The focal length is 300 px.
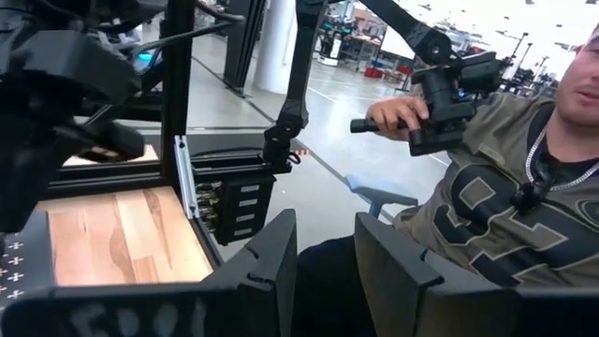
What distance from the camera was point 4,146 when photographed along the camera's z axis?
0.196 m

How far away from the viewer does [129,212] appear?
0.496 metres

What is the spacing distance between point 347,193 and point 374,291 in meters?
2.324

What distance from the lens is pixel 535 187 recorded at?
522 millimetres

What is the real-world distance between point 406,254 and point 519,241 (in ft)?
1.982

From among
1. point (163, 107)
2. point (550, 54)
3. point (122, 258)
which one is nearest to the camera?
point (122, 258)

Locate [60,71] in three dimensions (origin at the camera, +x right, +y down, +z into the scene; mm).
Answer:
(-154, -63, 190)

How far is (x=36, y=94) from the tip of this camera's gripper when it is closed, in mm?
229

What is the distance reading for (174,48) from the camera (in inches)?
18.22

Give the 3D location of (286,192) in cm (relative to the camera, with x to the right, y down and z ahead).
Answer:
(-11.0, 15.2, 219.0)

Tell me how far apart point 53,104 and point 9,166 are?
0.050 m

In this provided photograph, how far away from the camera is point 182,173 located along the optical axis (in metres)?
0.535

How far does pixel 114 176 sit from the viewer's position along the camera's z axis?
1.783 feet

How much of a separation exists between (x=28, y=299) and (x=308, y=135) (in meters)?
3.217

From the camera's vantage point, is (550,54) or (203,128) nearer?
(203,128)

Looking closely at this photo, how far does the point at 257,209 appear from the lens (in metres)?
0.737

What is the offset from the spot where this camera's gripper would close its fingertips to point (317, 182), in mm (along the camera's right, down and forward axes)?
(114, 67, 2325)

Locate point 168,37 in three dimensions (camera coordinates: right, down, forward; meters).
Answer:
(-0.194, -0.195, 0.439)

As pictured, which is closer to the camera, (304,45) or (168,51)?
(168,51)

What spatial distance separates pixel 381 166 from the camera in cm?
296.9

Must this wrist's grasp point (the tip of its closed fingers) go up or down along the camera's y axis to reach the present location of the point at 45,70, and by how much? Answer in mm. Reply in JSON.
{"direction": "up", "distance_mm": 83}

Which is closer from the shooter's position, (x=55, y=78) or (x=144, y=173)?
(x=55, y=78)

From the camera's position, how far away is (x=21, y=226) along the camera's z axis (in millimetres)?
206

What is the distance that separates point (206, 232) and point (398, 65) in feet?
18.265

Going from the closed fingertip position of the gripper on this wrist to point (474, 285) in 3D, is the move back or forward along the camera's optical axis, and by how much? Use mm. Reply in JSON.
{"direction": "back", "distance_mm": 51}

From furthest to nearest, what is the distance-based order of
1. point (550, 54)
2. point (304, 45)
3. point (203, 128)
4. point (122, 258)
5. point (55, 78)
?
point (550, 54) > point (203, 128) > point (304, 45) > point (122, 258) > point (55, 78)
